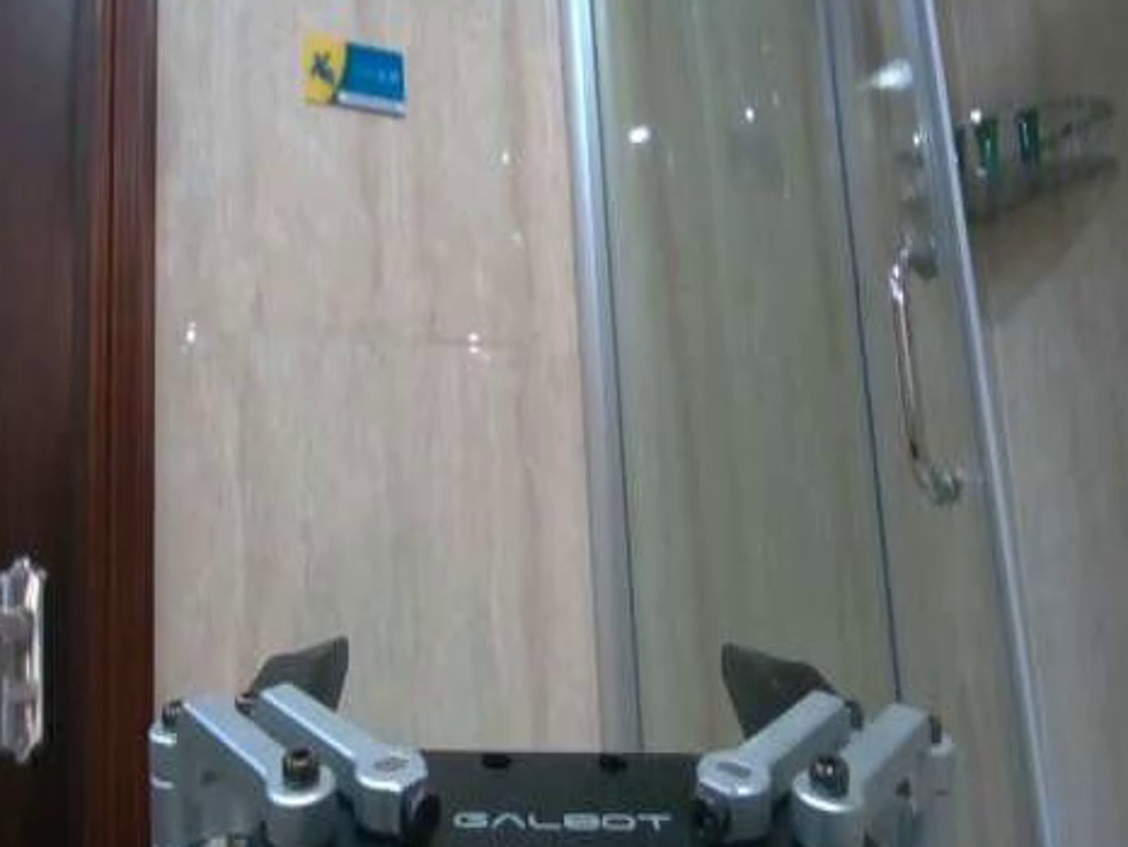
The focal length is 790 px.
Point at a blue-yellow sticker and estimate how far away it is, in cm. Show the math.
Position in the image: (349, 73)
Opposite edges: (303, 66), (406, 82)
Span in the image = √((406 - 303)² + (82 - 66)²) = 104 px
Real span ≈ 11.7 cm
Depth = focal length × real span / span in the image = 790 × 11.7 / 104 = 88.9 cm
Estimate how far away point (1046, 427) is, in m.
1.265
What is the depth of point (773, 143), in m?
0.756
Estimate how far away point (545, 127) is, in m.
0.987
